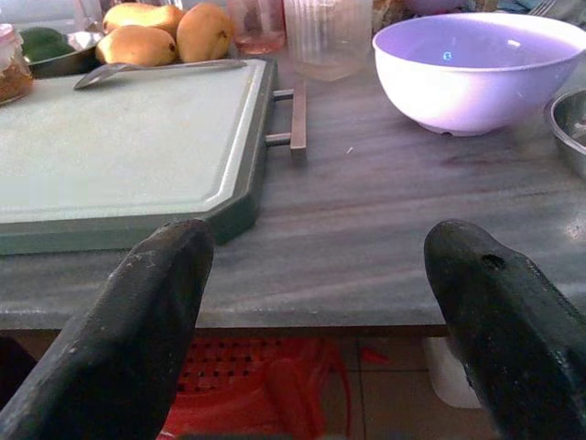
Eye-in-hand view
The surface at (532, 29) is at a depth of 28.4 centimeters.
The straight-line distance between the surface at (435, 128) and the surface at (558, 192) is 9.0 centimeters.
The camera sees the surface at (399, 264) at a depth of 19.0 centimeters.
Seen from the camera, the surface at (435, 128) lies at a depth of 27.2 centimeters.
Comparing how far the surface at (558, 192) and the surface at (335, 19) are from the camera, the nearer is the surface at (558, 192).
The surface at (61, 114) appears at a camera distance of 34.4 centimeters.
